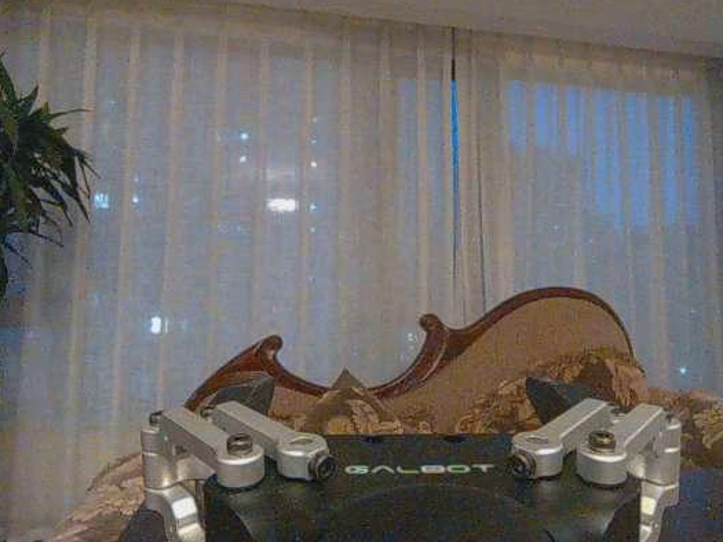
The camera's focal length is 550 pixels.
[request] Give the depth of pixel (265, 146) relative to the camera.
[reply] 100.2 inches
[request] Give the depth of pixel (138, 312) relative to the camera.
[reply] 95.3 inches
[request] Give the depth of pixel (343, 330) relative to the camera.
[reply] 101.6 inches
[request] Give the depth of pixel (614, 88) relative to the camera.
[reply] 114.5 inches
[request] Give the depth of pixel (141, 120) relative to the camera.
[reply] 96.8 inches
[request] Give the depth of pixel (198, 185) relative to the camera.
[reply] 98.2 inches
